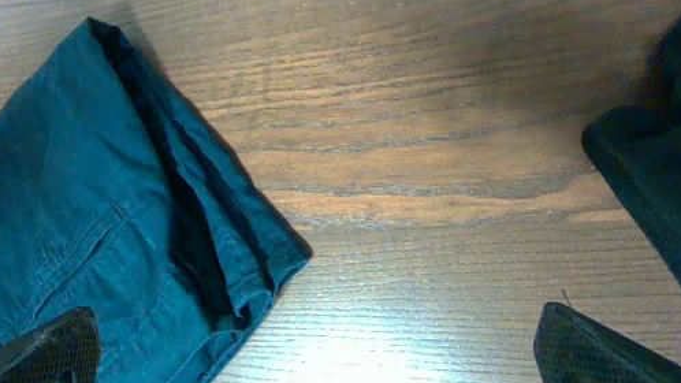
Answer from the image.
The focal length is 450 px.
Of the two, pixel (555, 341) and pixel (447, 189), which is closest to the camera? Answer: Pixel (555, 341) is closest.
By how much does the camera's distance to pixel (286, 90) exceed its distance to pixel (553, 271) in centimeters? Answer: by 4.9cm
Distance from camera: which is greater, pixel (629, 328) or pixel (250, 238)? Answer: Pixel (250, 238) lies farther out.
